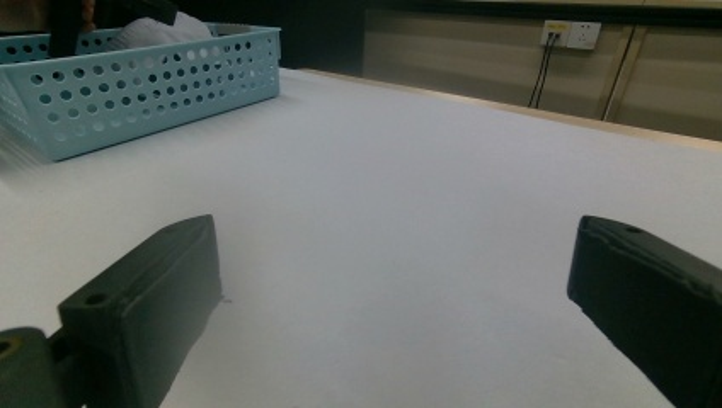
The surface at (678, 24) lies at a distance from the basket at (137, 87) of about 107.9 centimeters.
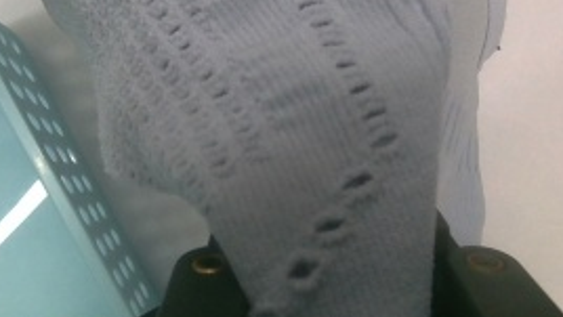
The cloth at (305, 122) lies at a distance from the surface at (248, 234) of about 1.9 centimeters.
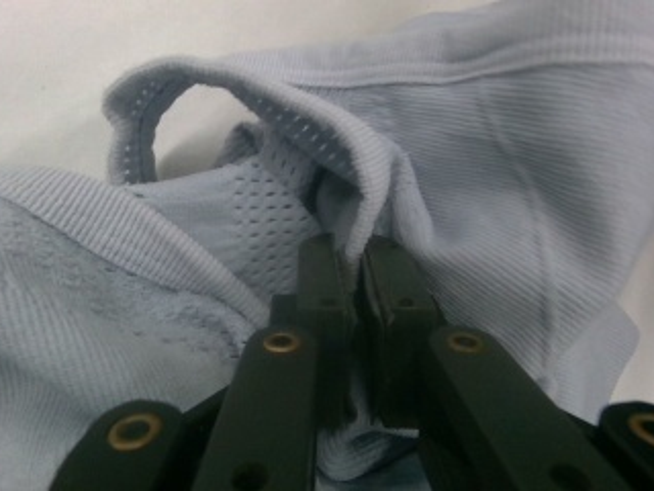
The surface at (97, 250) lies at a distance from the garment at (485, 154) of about 8.5 centimeters.
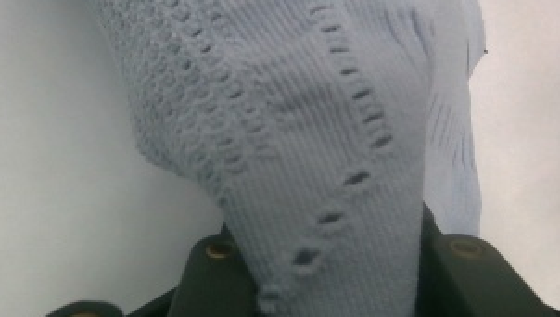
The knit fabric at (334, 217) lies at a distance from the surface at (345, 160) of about 1.0 centimeters.
